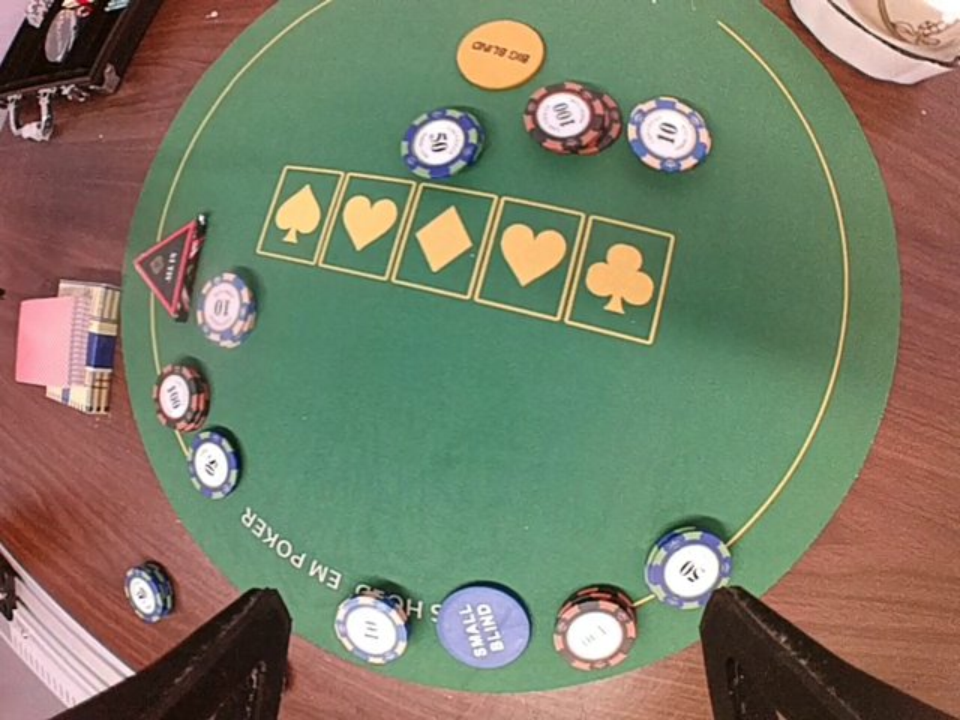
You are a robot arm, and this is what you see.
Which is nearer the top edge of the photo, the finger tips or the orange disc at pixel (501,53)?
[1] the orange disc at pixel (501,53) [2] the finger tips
1
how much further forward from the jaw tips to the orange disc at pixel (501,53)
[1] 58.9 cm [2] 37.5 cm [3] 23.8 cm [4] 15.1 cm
3
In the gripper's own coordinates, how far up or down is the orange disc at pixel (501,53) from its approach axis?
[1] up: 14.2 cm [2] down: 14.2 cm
1
